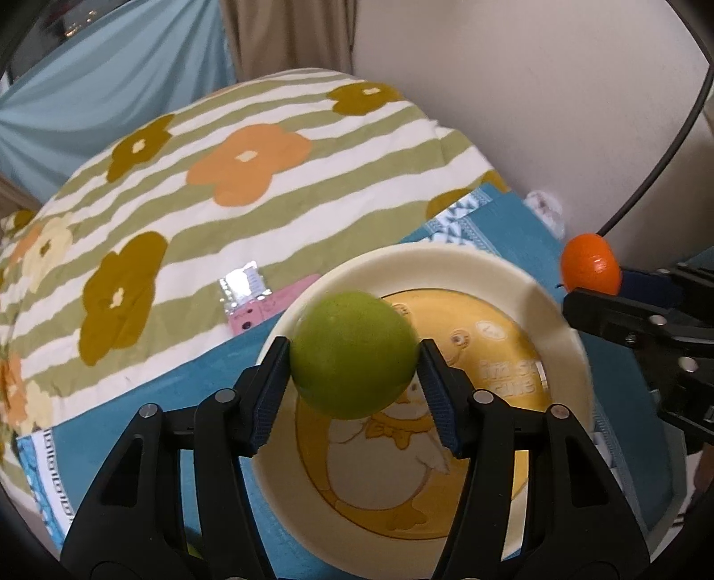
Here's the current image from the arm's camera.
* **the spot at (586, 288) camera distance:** 8.8 centimeters
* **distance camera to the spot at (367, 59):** 88.3 centimeters
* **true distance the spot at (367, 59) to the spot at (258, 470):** 126.1 centimeters
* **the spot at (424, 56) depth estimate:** 66.6 centimeters
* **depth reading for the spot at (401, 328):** 10.5 centimeters
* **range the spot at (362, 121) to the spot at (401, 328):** 63.4 centimeters
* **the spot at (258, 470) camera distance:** 9.8 centimeters
